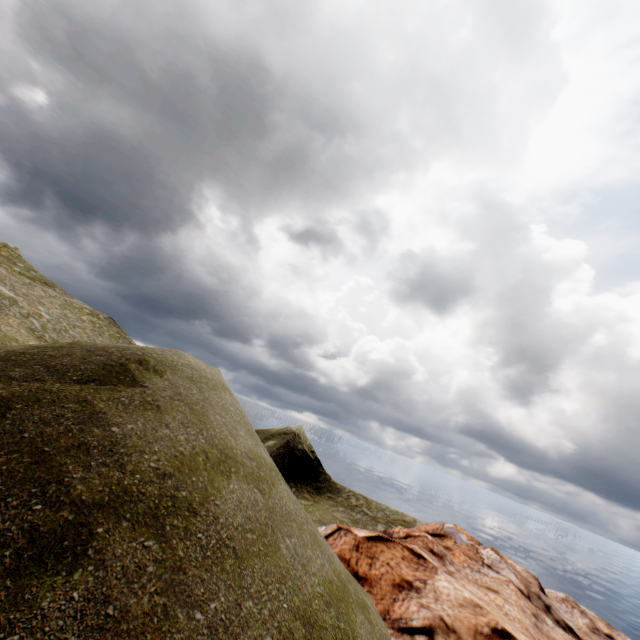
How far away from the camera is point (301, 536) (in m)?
7.98

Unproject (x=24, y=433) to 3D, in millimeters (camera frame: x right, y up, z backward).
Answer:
(-4931, -1894, -5340)

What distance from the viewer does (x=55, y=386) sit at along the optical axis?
6.71 metres

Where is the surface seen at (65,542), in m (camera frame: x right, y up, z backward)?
(-3.35, -2.93, -4.21)

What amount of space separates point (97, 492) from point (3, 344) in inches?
942

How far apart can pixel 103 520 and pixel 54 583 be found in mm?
849

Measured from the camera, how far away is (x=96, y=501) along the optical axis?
480cm

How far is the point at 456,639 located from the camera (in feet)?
30.5

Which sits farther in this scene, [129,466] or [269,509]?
[269,509]

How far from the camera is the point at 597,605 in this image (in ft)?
254

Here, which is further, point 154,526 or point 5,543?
point 154,526

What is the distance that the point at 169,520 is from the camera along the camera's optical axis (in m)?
5.23

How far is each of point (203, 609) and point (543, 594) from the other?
1187 inches

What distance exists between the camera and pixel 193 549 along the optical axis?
5160 millimetres

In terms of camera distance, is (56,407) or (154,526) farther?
(56,407)

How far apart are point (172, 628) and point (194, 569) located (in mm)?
781

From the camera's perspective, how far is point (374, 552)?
13.2 m

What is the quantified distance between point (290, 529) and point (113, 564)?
4332 millimetres

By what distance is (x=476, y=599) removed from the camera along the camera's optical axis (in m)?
11.9

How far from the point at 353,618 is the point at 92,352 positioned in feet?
30.3

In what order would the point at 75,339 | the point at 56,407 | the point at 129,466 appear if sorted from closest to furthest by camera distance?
the point at 129,466 < the point at 56,407 < the point at 75,339

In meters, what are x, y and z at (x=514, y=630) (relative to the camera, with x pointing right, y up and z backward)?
(6.76, -10.79, -11.12)

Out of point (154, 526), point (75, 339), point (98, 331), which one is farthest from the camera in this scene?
point (98, 331)
